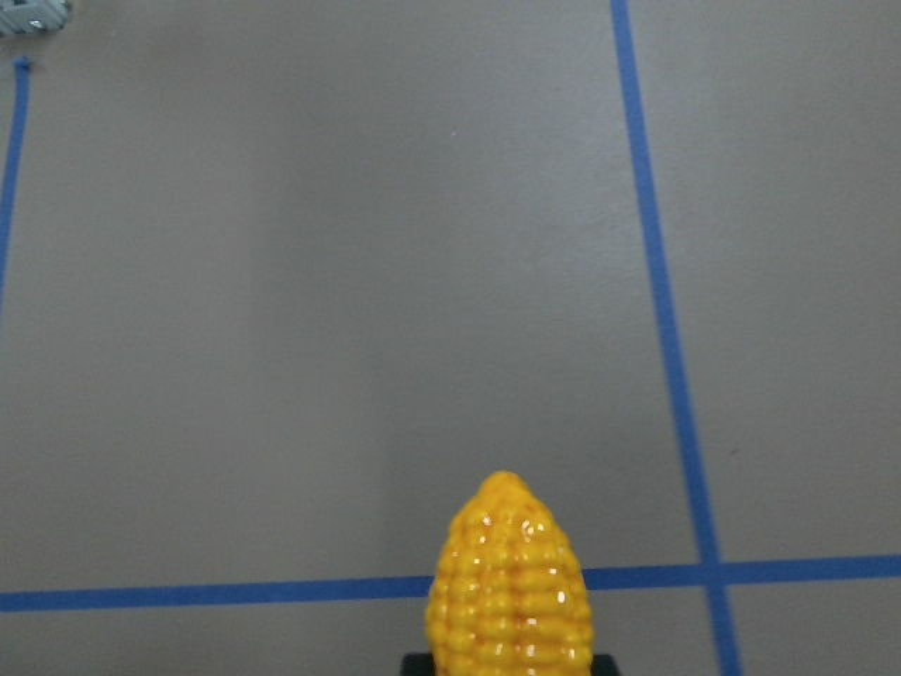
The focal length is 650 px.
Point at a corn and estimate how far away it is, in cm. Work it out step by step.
Position in the image: (508, 613)
Edges: (437, 573), (580, 573)
Apparent size = 580 - 437 = 143 px
Physical size ≈ 3.8 cm
Distance from the camera = focal length × physical size / apparent size = 650 × 3.8 / 143 = 17.3 cm
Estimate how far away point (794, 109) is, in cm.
35.8
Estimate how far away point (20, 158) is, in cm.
42.4
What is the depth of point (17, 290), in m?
0.397
